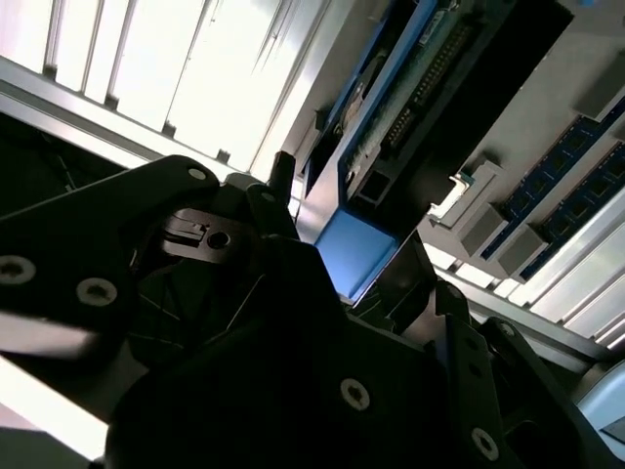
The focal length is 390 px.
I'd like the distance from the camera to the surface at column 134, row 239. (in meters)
about 0.082 meters
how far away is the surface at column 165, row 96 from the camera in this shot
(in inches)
about 9.8 inches
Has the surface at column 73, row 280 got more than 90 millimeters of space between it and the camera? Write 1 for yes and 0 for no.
0
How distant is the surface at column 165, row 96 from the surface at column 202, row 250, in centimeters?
about 18.4 centimeters
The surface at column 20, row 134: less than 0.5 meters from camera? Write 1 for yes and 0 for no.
0
